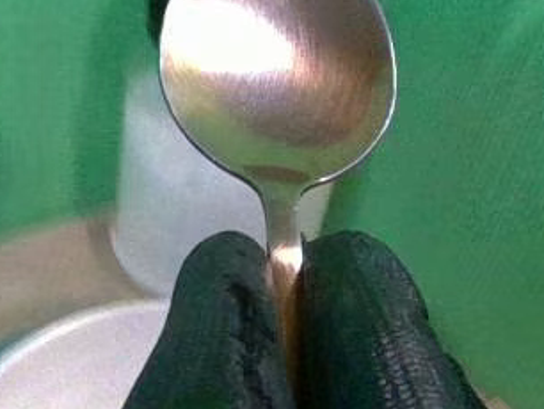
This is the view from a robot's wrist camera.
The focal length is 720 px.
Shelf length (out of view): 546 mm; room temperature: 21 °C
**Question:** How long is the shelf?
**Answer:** The shelf is 546 mm long.

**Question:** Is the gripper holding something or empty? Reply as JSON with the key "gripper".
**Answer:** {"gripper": "holding something"}

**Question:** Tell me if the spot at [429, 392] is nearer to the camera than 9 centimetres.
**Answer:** Yes.

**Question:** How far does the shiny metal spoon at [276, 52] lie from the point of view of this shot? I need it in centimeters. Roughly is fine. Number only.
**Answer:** 13

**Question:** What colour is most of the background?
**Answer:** Most of the background is green.

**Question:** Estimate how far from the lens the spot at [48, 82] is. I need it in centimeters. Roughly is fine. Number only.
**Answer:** 34

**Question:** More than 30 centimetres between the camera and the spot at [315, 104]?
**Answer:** No.

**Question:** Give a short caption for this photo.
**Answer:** Metal spoon held by black gripper fingers

